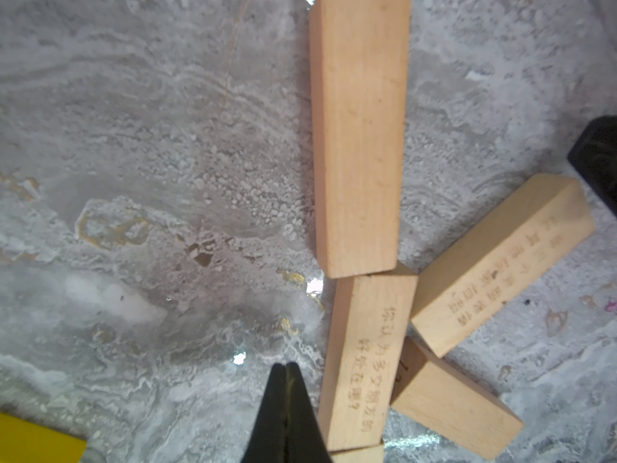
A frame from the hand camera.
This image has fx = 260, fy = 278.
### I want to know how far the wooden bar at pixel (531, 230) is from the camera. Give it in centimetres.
9.3 centimetres

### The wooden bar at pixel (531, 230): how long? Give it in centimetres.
7.4 centimetres

